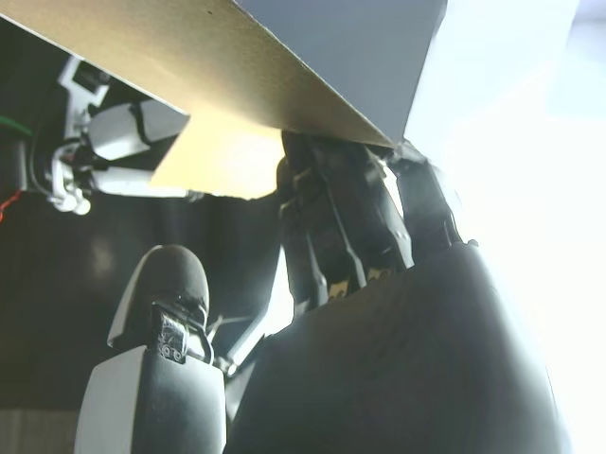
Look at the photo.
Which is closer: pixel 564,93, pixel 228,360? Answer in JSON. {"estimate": "pixel 564,93"}
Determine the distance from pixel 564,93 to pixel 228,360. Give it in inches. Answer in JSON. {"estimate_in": 21.7}
